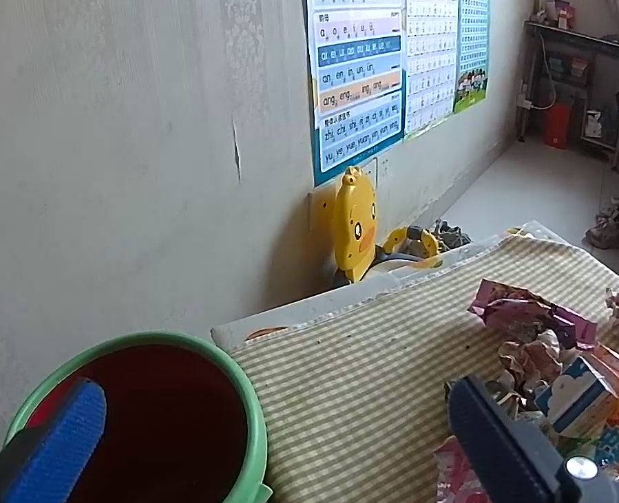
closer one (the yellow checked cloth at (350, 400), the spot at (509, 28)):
the yellow checked cloth at (350, 400)
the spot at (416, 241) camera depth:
1026 mm
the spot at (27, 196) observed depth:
415 mm
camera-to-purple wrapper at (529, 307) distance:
388 mm
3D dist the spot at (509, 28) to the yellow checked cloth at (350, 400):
1987 mm
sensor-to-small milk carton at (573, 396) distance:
255 mm
